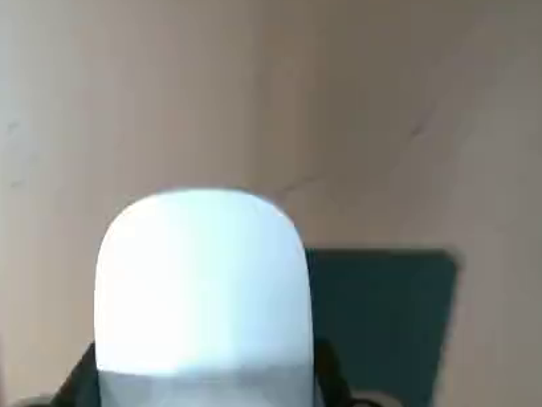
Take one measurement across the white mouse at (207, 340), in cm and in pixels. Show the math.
Actual span ≈ 5.6 cm
Opposite edges: (96, 340), (312, 340)
Apparent span = 312 - 96 = 216 px
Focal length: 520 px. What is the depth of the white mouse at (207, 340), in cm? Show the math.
Distance = focal length * actual span / apparent span = 520 * 5.6 / 216 = 13.5 cm
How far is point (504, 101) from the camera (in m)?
0.253
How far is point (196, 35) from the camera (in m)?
0.230
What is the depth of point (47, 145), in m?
0.238
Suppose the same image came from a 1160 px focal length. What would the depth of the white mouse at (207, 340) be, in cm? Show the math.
Distance = focal length * actual span / apparent span = 1160 * 5.6 / 216 = 30.1 cm
